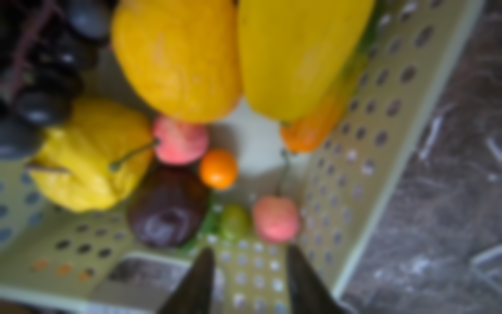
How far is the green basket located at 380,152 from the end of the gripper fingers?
roughly 8.5 cm
